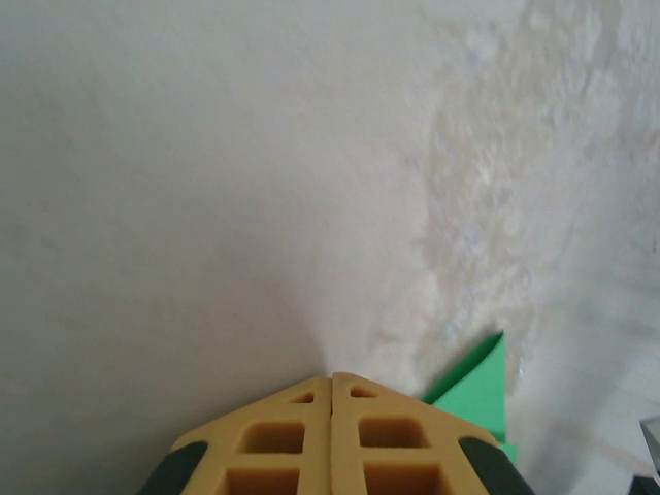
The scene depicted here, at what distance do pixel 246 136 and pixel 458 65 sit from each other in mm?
64

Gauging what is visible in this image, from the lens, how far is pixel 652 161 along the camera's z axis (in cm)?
22.8

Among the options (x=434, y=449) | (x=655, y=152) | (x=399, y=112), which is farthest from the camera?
(x=655, y=152)

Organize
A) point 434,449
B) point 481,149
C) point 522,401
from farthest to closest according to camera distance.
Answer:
point 522,401 > point 481,149 > point 434,449

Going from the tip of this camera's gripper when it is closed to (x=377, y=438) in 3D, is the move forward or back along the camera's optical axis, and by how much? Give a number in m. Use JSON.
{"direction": "back", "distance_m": 0.021}

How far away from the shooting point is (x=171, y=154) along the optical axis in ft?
0.21

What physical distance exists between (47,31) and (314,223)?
5.2 cm

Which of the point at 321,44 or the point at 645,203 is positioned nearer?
the point at 321,44

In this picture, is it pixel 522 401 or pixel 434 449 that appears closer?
pixel 434 449

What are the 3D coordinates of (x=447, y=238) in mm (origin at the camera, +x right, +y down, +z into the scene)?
(34, -2, 114)

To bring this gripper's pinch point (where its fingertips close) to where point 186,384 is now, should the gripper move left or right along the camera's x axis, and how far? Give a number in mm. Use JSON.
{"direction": "left", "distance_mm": 26}

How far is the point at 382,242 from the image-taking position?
0.320 feet

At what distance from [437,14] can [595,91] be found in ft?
0.35

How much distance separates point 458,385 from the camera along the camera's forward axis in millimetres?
129

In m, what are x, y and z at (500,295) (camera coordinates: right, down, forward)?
(0.062, 0.018, 0.142)

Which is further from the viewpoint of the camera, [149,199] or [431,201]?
[431,201]

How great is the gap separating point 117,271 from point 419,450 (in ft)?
0.17

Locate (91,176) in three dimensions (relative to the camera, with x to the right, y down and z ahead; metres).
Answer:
(-0.033, -0.010, 0.057)

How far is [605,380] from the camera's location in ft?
0.84

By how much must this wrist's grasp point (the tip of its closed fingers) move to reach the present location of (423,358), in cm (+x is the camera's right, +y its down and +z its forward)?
(2.8, -0.1, 2.5)

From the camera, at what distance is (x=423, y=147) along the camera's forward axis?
0.329ft

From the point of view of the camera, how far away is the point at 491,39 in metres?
0.11

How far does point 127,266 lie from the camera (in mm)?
62

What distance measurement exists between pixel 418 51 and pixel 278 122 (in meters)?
0.04

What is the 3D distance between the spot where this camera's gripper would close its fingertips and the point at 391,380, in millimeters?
24

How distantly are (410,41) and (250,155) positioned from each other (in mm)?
49

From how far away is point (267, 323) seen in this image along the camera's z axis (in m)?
0.08
